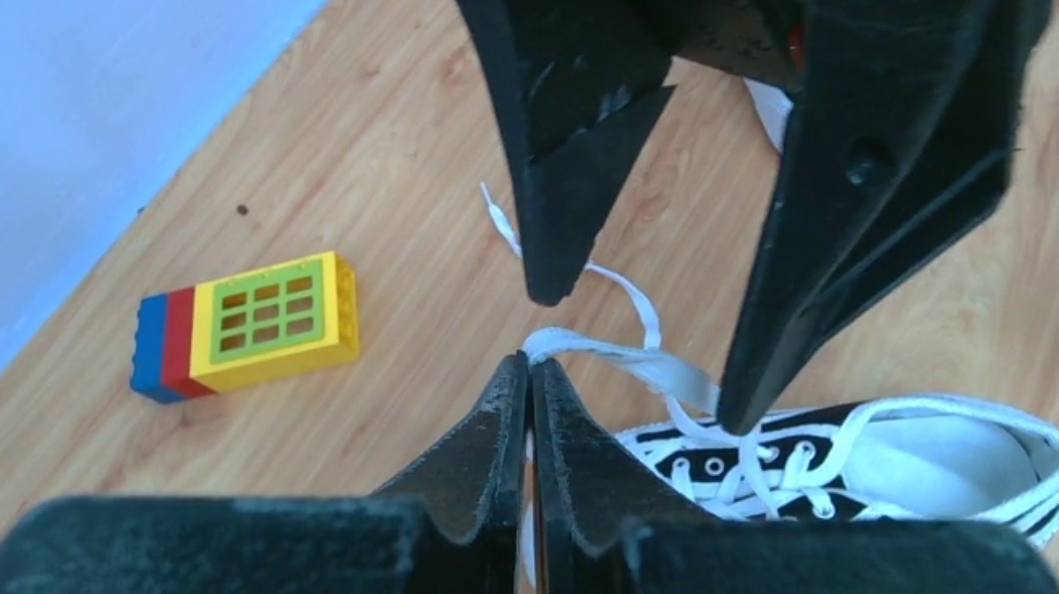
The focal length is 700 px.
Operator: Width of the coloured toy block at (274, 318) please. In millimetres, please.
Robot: Best guess: 69 mm.
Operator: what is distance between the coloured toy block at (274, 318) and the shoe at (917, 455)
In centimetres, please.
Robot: 35.7 cm or so.
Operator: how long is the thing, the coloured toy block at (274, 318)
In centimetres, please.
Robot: It comes to about 10.2 cm.
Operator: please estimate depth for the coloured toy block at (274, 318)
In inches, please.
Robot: About 16.8 in.
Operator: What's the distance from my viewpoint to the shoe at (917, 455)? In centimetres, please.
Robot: Its depth is about 32.5 cm.
